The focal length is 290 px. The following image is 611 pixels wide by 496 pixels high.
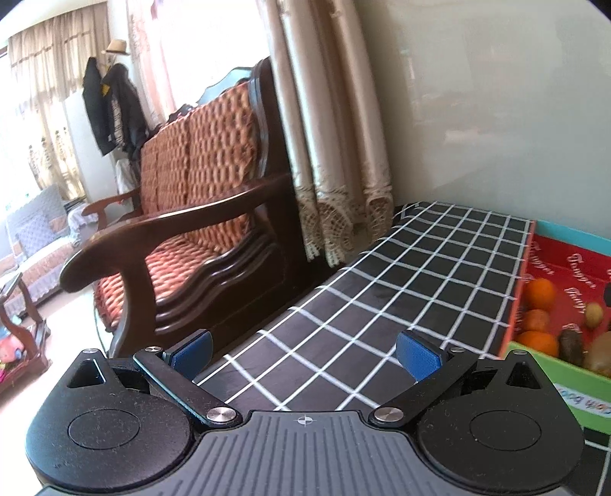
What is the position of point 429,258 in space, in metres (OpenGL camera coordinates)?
(0.165, 0.007, -0.356)

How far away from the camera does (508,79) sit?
1.057 ft

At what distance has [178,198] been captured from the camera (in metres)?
1.117

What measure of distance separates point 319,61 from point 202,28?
103.4 cm

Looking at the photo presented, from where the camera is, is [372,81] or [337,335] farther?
[372,81]

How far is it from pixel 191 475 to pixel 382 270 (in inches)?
13.29

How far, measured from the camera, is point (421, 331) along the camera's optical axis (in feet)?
0.825

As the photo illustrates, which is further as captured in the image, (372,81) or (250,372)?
(372,81)

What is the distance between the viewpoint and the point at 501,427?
4.7cm

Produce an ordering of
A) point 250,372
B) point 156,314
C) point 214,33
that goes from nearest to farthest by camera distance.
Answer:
point 250,372, point 156,314, point 214,33

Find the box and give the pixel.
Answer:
(565, 263)

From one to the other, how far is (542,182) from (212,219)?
2.114 feet

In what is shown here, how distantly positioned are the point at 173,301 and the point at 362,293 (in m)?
0.467

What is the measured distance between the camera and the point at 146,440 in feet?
0.150

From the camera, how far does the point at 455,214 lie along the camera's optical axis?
45.8 cm

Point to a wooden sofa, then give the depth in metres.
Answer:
(191, 229), 0.532 metres

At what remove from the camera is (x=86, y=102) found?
137.5 cm

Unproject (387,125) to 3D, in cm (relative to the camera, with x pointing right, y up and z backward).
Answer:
(17.9, 30.2, -55.5)

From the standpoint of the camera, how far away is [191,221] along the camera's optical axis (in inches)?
20.74

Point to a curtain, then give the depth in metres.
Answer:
(332,153), 0.542 metres
